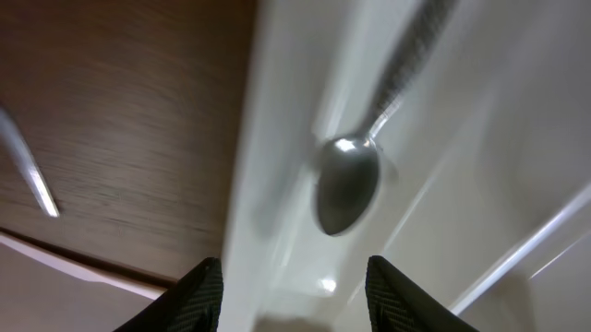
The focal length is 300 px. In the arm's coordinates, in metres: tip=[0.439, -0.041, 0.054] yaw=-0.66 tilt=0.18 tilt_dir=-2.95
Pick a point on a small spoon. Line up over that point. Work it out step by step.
Small spoon: pixel (349, 162)
Spot straight below the gripper: (310, 164)
Offset right in the picture ~ 0.020 m
Offset up in the picture ~ 0.003 m
Picture right, in the arm's axes = (cos(yaw), sin(yaw)) = (cos(-0.66), sin(-0.66)) = (0.790, -0.613)
Picture up, in the arm's axes = (-sin(yaw), cos(yaw)) = (0.613, 0.790)
Move = offset right * picture right + offset up * picture up = 0.020 * (0.790, -0.613) + 0.003 * (0.613, 0.790) = (0.018, -0.010) m
Target = tip + move = (0.439, -0.041) + (0.018, -0.010) = (0.457, -0.051) m
Length of the move = sqrt(0.018**2 + (-0.010)**2) = 0.021 m
Lined up before the move (within 0.02 m)? 0.021 >= 0.02, so no
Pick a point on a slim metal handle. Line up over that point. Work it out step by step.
Slim metal handle: pixel (15, 143)
Spot straight below the gripper: (310, 164)
Offset right in the picture ~ -0.163 m
Offset up in the picture ~ -0.001 m
Picture right, in the arm's axes = (cos(yaw), sin(yaw)) = (cos(-0.66), sin(-0.66)) = (0.790, -0.613)
Picture up, in the arm's axes = (-sin(yaw), cos(yaw)) = (0.613, 0.790)
Move = offset right * picture right + offset up * picture up = -0.163 * (0.790, -0.613) + (-0.001) * (0.613, 0.790) = (-0.129, 0.099) m
Target = tip + move = (0.439, -0.041) + (-0.129, 0.099) = (0.310, 0.058) m
Length of the move = sqrt((-0.129)**2 + 0.099**2) = 0.163 m
Lined up before the move (within 0.02 m)? 0.163 >= 0.02, so no
